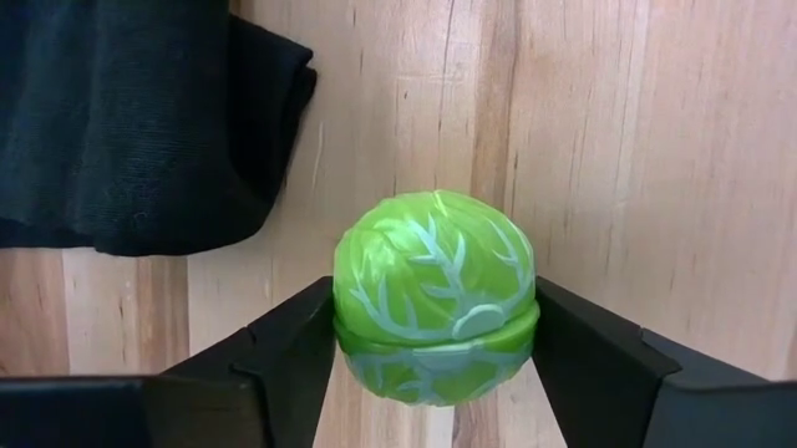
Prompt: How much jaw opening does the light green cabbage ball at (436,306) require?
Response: Approximately 1.6 inches.

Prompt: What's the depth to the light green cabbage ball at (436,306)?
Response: Approximately 3.0 inches.

